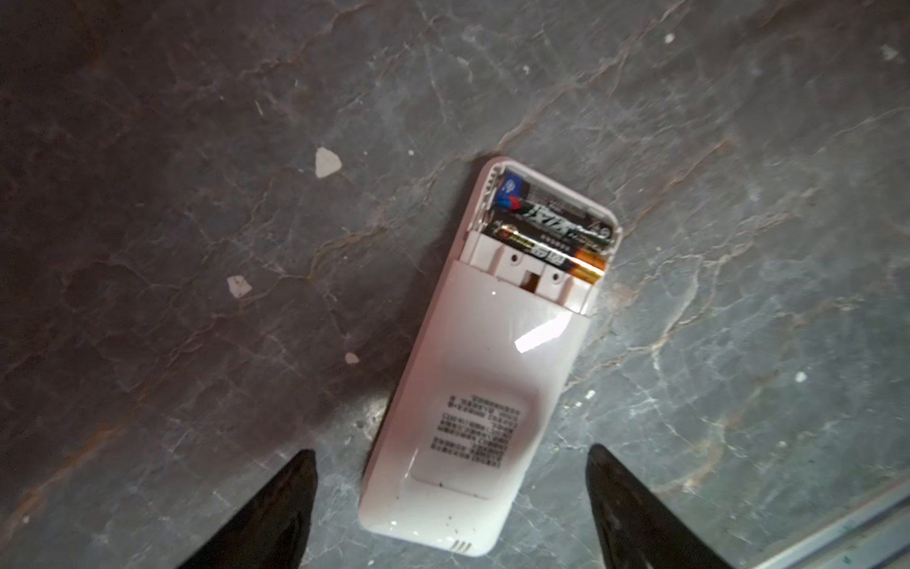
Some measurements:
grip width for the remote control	5.4 cm
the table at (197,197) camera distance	10.2 cm
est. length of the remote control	12.6 cm
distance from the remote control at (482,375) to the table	10.6 cm
